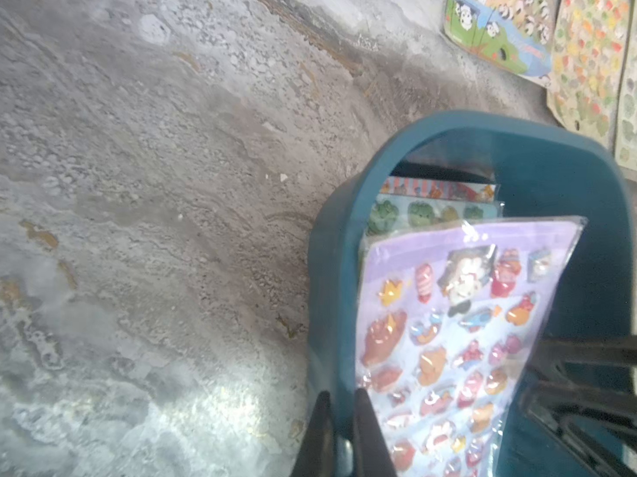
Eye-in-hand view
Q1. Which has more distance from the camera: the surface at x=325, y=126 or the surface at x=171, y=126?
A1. I'd go with the surface at x=325, y=126.

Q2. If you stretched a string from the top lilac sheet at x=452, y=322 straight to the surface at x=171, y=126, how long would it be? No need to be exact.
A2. My estimate is 5 inches.

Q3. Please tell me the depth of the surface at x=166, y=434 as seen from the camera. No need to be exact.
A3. About 5 inches from the camera.

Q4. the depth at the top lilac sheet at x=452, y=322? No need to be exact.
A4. Maybe 5 inches.

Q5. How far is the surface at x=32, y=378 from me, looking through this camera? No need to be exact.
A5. It's 4 inches away.

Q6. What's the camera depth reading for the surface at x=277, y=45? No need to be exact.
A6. Roughly 5 inches from the viewpoint.

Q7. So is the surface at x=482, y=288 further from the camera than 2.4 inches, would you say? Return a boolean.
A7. true

